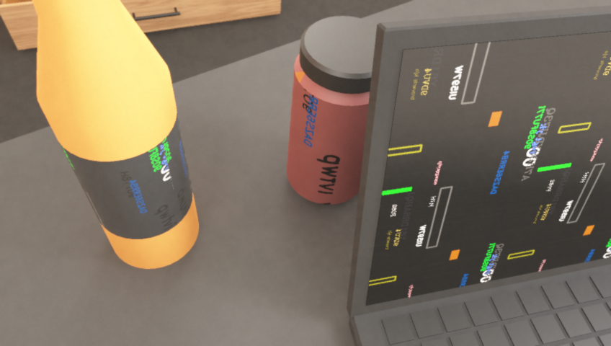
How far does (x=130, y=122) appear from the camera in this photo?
21.1 centimetres

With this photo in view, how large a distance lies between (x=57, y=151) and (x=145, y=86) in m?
0.201

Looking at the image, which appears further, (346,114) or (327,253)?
(327,253)

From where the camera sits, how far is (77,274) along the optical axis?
31.0 cm

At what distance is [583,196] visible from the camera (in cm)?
27.6

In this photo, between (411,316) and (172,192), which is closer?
(172,192)

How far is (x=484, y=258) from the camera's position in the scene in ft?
0.952

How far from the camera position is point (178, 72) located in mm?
1438

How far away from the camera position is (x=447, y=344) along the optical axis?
28.7cm

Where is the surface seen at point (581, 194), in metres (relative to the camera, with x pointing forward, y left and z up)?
(0.275, -0.161, -0.013)

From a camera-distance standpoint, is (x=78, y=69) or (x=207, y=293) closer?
(x=78, y=69)

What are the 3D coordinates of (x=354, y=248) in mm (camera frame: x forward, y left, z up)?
(266, -27, -42)

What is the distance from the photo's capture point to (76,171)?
24.2 centimetres

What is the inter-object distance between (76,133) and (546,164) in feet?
0.769

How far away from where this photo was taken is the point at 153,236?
286 millimetres

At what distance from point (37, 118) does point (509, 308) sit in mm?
1325

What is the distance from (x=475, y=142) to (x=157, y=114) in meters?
0.153
